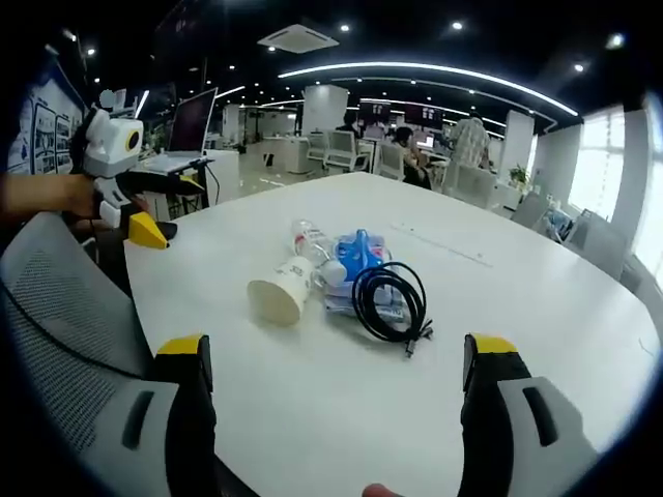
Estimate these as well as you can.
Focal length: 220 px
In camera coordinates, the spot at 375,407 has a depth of 0.18 m.
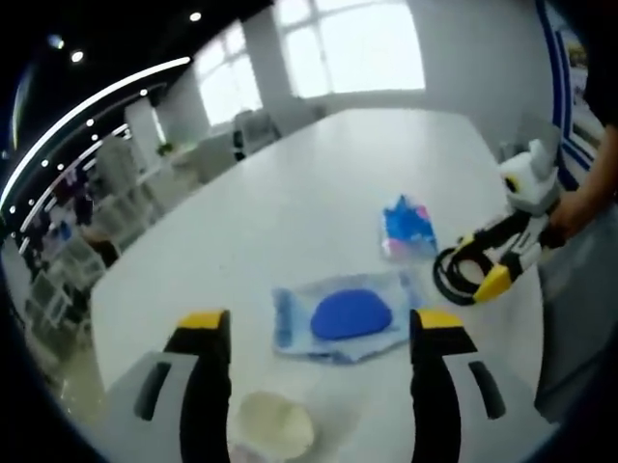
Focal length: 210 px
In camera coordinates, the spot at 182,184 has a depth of 2.53 m.
